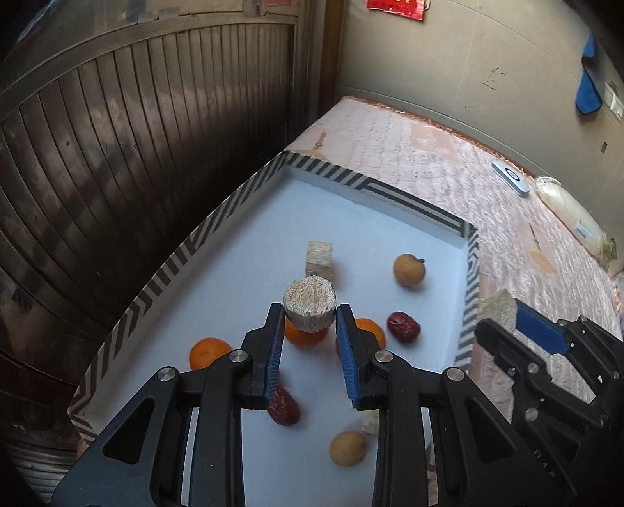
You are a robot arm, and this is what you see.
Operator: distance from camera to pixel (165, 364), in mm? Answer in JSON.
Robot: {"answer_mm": 142}
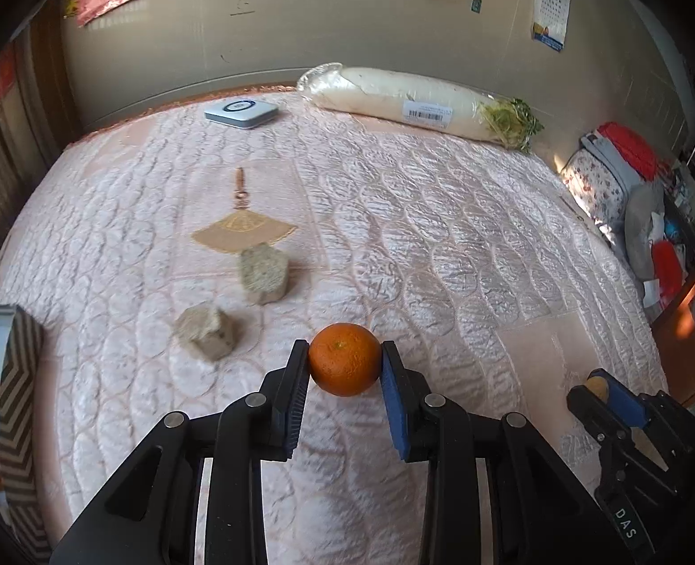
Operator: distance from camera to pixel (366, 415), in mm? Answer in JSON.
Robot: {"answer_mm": 122}
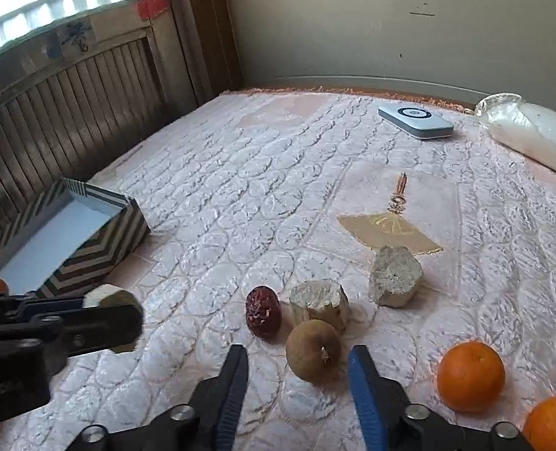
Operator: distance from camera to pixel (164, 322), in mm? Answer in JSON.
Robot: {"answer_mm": 171}
